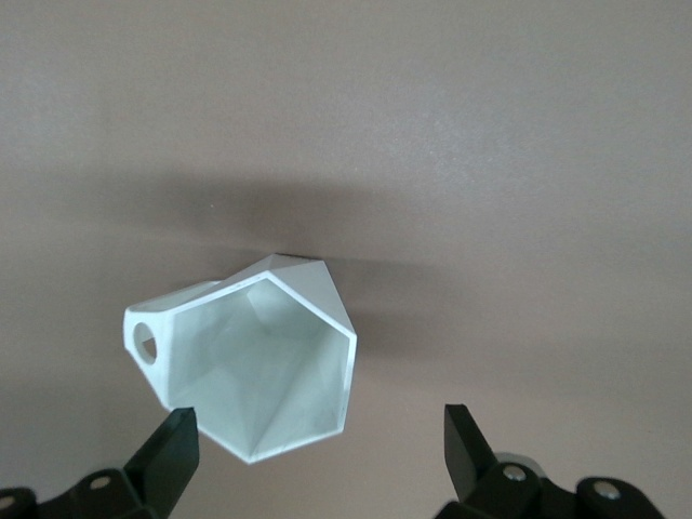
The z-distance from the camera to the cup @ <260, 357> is 24.3 cm.
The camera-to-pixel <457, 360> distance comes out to 26.7 cm.
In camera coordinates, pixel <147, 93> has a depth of 23.6 cm.
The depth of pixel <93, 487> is 10.1 cm.
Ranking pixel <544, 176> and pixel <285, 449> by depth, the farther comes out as pixel <544, 176>.
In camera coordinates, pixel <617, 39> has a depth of 22.4 cm.
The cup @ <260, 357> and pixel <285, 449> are 6.9 cm apart.
